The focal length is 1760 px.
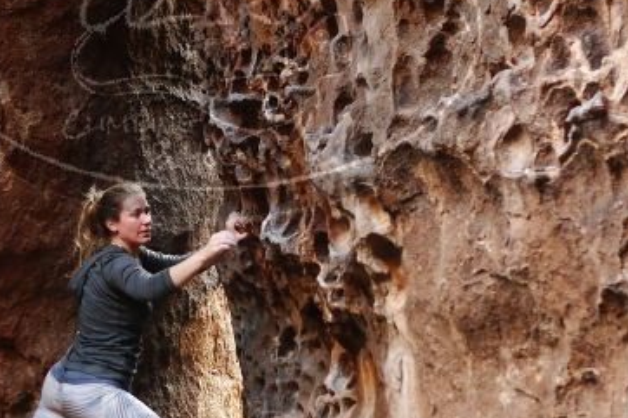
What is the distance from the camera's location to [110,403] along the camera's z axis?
16.0 ft

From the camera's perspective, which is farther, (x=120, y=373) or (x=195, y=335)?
(x=195, y=335)

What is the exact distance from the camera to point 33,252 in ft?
17.3

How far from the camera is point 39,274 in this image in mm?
5306

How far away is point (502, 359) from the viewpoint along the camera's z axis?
13.5 feet

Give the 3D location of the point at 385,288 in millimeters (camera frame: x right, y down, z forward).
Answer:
(185, 206, 4554)

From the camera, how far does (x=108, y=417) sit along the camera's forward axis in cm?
486

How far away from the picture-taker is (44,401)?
5.00 meters

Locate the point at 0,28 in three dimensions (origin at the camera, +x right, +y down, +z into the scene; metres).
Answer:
(-0.94, -0.54, 5.22)

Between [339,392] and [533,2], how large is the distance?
138 centimetres

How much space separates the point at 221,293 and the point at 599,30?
2301 mm

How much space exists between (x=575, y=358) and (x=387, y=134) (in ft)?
2.76

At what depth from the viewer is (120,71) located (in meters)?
5.58

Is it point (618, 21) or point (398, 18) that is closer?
point (618, 21)

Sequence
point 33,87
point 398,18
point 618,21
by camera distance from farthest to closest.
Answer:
point 33,87
point 398,18
point 618,21

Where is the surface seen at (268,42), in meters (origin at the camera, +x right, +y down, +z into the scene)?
(-0.13, -0.48, 5.09)

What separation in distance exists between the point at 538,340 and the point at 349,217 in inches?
31.4

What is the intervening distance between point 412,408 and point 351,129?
74cm

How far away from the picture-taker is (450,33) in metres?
4.33

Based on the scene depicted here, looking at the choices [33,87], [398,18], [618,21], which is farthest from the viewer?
[33,87]

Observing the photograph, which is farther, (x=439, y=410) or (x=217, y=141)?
(x=217, y=141)

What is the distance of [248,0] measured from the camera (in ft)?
17.0

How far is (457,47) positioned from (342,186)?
52cm
